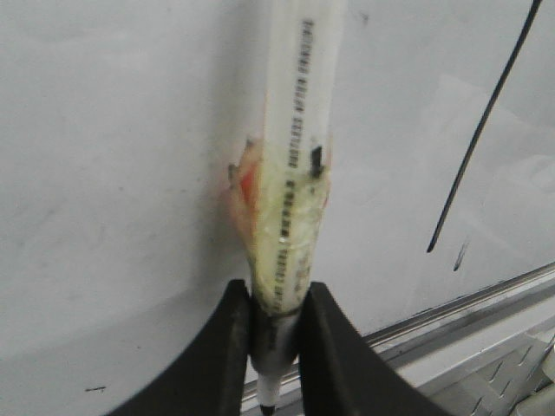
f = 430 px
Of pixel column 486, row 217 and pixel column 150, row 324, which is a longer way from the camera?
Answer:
pixel column 486, row 217
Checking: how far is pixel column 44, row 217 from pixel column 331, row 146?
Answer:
~7.8cm
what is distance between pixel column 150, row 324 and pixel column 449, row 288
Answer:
~15.1cm
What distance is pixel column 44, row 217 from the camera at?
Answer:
~9.6cm
